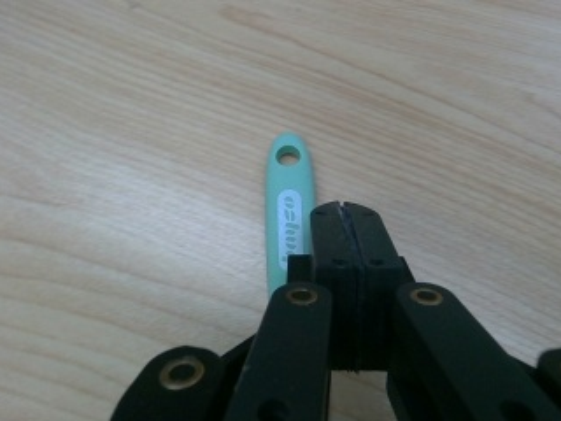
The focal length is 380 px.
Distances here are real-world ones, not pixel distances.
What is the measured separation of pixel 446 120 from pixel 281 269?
0.079m

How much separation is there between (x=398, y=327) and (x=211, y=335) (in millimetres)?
62

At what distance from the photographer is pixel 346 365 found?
0.251ft

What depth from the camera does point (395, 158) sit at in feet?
0.410

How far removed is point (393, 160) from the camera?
0.125 m

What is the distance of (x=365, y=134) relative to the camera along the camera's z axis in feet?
0.423

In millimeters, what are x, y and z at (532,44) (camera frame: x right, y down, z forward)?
(94, -62, 135)

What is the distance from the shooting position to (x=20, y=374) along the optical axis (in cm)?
11.3

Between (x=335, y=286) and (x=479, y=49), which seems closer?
(x=335, y=286)

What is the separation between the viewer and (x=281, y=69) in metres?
0.141

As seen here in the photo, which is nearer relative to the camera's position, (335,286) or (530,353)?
(335,286)

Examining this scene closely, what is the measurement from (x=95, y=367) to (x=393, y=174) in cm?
10.6

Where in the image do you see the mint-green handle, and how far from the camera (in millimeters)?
(288, 211), 102 millimeters

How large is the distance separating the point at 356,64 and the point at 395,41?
0.060 ft

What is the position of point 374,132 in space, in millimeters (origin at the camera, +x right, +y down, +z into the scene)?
(32, -27, 129)

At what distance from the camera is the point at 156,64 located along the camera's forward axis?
14.6 cm

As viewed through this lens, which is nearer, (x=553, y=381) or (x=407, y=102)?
(x=553, y=381)

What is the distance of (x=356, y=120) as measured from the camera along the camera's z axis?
0.430 feet
